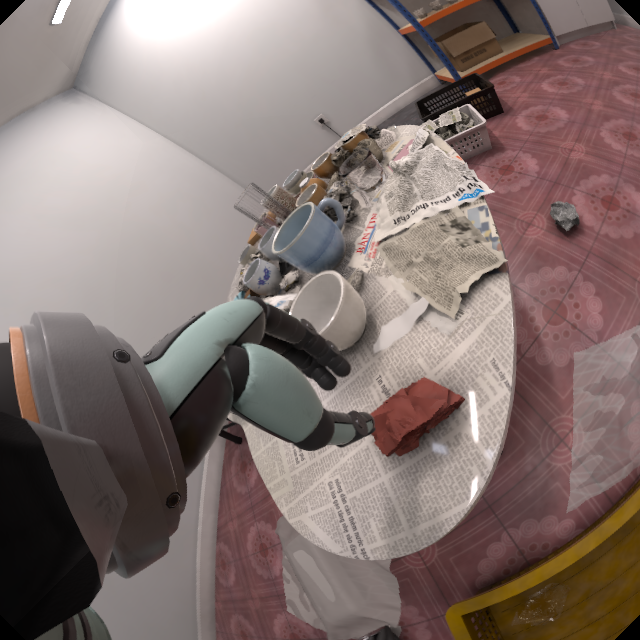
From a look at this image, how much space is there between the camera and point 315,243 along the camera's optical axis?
1.162 feet

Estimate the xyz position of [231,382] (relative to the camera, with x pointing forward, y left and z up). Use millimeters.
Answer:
(71, 25, -18)

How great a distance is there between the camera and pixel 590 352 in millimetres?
332

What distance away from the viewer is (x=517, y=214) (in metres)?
0.578

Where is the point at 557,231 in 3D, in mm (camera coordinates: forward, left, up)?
(465, -631, 235)

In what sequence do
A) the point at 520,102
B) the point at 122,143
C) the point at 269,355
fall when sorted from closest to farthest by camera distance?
the point at 269,355, the point at 520,102, the point at 122,143

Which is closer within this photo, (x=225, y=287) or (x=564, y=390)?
(x=564, y=390)

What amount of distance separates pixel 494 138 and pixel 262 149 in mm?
1765

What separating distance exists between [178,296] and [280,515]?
4.063 ft

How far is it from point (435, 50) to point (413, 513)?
6.148ft

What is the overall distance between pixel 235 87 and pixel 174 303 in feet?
5.470

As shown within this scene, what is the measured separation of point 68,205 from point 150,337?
100.1 cm

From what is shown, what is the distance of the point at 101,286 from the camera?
1021 mm

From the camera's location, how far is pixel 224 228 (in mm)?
1813

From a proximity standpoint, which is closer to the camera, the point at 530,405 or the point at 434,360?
the point at 434,360

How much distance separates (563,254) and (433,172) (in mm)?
460

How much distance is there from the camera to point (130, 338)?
1073 mm

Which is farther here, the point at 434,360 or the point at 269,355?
the point at 434,360

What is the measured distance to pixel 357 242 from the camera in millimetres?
391

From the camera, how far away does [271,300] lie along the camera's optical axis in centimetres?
42.7

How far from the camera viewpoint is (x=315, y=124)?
1.649 meters

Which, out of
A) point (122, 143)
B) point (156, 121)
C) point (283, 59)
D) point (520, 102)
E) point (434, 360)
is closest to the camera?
point (434, 360)

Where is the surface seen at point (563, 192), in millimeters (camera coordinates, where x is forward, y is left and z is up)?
(463, -713, 373)
